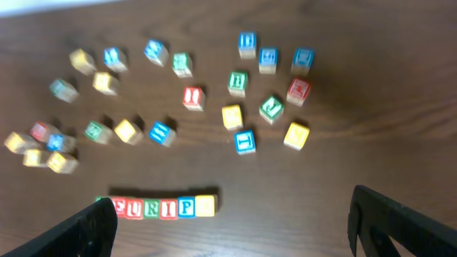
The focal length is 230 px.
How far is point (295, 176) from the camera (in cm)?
37.7
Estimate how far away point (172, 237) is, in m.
0.391
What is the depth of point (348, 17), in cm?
42.3
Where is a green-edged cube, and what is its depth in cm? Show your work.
Pixel: (272, 107)
Opposite edges: (263, 117), (279, 101)
Size in pixels = √((279 − 263)² + (117 − 101)²) = 23 px
Physical size ≈ 3.7 cm
Distance from the camera = focal length × physical size / size in pixels = 230 × 3.7 / 23 = 37.0 cm
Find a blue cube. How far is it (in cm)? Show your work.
Pixel: (245, 143)
Opposite edges: (242, 131), (246, 153)
Size in pixels = √((246 − 242)² + (153 − 131)²) = 22 px
Physical size ≈ 3.6 cm
Distance from the camera = focal length × physical size / size in pixels = 230 × 3.6 / 22 = 37.6 cm
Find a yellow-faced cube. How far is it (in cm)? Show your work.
Pixel: (232, 118)
Opposite edges: (230, 105), (234, 128)
Size in pixels = √((234 − 230)² + (128 − 105)²) = 23 px
Physical size ≈ 4.0 cm
Distance from the camera = focal length × physical size / size in pixels = 230 × 4.0 / 23 = 40.0 cm
